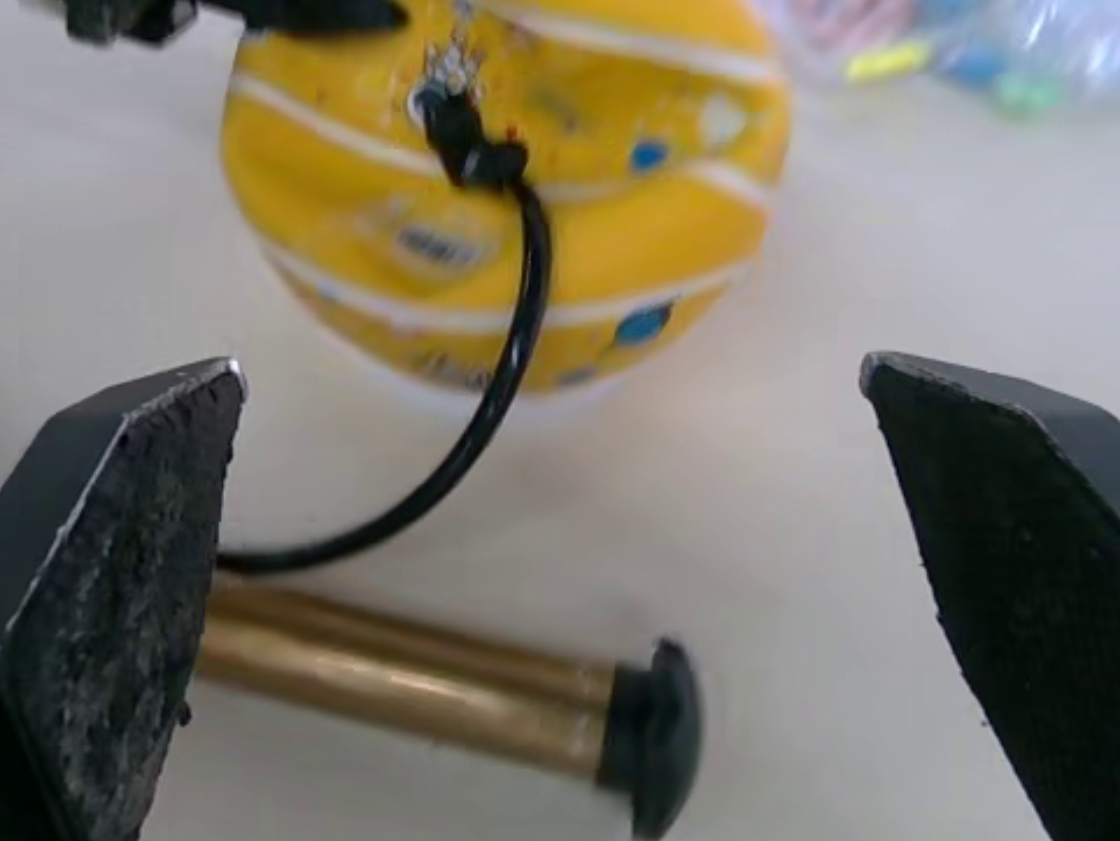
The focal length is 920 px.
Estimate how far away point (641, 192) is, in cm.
26.3
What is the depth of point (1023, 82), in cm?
45.8
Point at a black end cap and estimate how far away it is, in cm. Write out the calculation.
Pixel: (655, 721)
Opposite edges: (635, 837), (671, 640)
Size in the image = √((671 − 635)² + (837 − 640)²) = 200 px
Physical size ≈ 4.9 cm
Distance from the camera = focal length × physical size / size in the image = 920 × 4.9 / 200 = 22.5 cm
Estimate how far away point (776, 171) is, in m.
0.27
